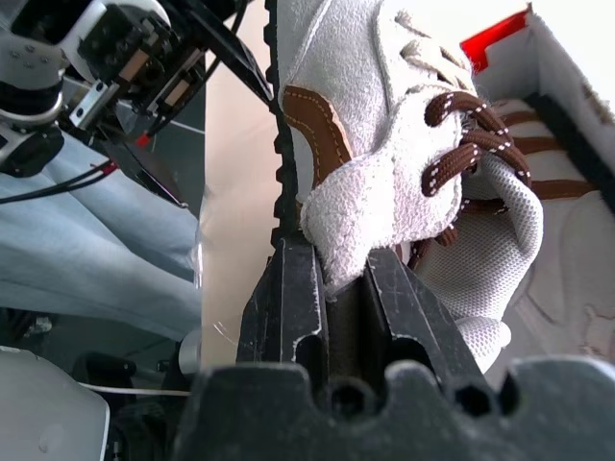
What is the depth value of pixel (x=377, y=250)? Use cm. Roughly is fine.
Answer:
Roughly 8 cm from the viewpoint.
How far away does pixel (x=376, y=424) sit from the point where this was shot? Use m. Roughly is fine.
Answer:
About 0.05 m.
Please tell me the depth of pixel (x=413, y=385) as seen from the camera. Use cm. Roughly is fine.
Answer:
That's 6 cm.
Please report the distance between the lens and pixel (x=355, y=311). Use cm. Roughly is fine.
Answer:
The depth is 7 cm.
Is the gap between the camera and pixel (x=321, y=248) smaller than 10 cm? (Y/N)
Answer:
Y.
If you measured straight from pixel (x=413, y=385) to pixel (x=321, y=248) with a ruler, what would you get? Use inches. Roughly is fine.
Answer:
Roughly 1 in in a straight line.
